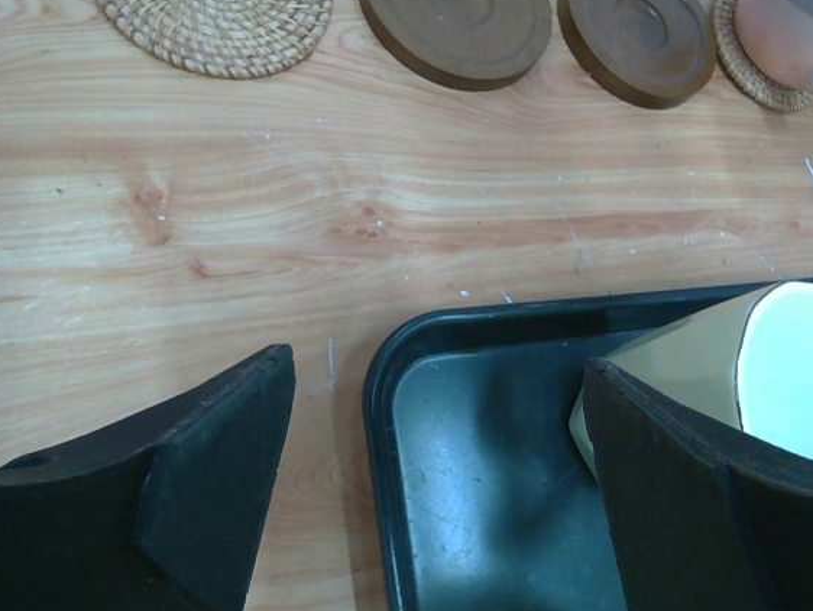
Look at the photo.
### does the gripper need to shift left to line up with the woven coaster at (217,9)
Yes

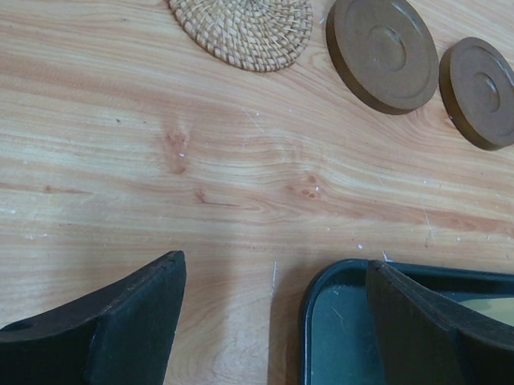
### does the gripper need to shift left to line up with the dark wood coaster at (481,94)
No

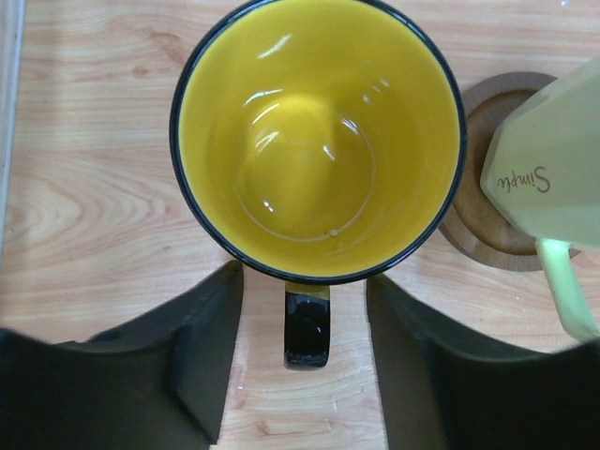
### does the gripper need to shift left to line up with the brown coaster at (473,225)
No

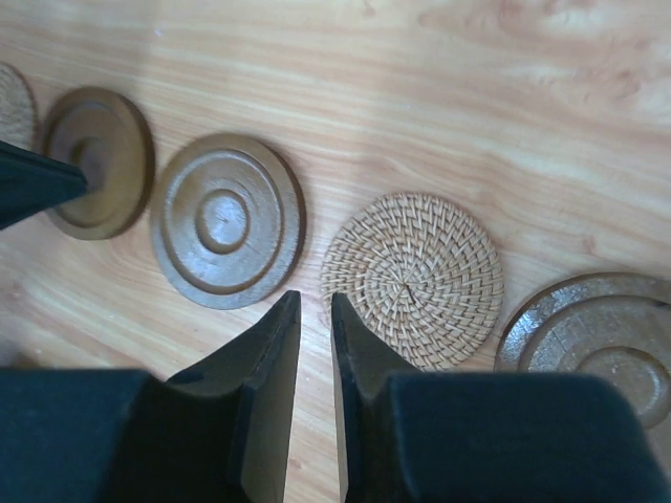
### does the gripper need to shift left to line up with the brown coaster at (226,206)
Yes

